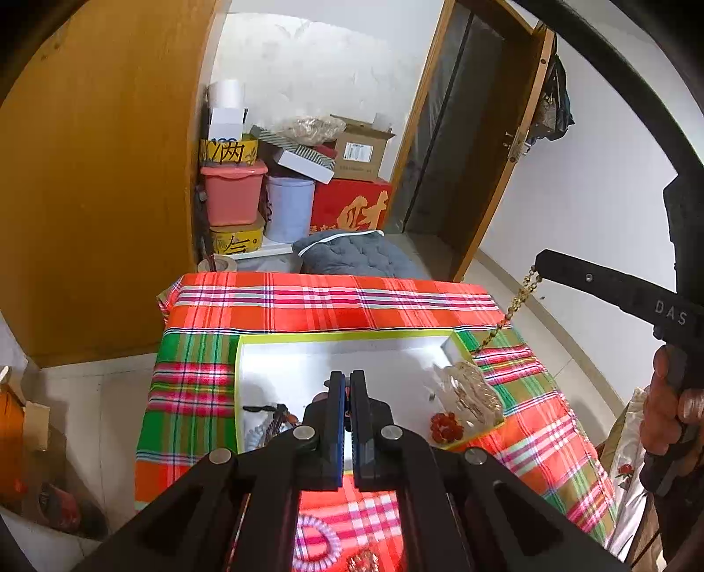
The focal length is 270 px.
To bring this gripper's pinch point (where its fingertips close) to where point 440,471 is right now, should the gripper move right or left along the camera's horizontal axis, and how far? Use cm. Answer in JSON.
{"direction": "right", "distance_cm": 2.6}

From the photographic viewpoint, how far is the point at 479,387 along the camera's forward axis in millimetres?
268

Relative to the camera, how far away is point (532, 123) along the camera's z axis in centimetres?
78.0

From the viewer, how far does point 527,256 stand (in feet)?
5.255

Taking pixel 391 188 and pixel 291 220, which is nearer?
pixel 291 220

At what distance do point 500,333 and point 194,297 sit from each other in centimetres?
50.3

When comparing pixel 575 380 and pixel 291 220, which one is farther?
pixel 575 380

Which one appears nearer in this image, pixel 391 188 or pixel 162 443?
pixel 162 443

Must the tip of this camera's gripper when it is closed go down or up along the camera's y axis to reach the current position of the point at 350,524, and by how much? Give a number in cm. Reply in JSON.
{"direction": "down", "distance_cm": 15.1}

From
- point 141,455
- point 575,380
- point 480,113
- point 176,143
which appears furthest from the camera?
point 480,113

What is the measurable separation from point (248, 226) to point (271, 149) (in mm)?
287

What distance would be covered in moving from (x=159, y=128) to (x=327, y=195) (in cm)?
75.0

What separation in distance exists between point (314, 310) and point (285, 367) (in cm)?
10.5

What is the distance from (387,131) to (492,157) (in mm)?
1020

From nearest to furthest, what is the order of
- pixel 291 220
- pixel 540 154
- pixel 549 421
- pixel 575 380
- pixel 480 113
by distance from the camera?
pixel 549 421 → pixel 291 220 → pixel 575 380 → pixel 540 154 → pixel 480 113

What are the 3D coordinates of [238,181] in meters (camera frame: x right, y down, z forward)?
(-0.346, -0.394, 0.730)

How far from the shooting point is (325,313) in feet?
1.220

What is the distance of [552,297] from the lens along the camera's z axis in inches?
57.57

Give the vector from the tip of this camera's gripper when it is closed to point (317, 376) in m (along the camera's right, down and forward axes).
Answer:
(-0.034, 0.041, 0.158)

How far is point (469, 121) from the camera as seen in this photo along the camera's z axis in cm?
144.8

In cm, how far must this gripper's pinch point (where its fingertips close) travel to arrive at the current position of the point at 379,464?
6.3

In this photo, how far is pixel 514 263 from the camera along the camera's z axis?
1.727 meters

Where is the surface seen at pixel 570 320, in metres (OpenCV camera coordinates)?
(1.467, 0.091, 1.343)

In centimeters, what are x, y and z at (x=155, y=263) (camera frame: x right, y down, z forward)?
(-49.5, -11.2, 55.8)

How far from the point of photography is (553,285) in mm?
1446

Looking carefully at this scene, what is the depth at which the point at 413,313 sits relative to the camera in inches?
16.42

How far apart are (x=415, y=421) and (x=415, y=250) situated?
167.2 cm
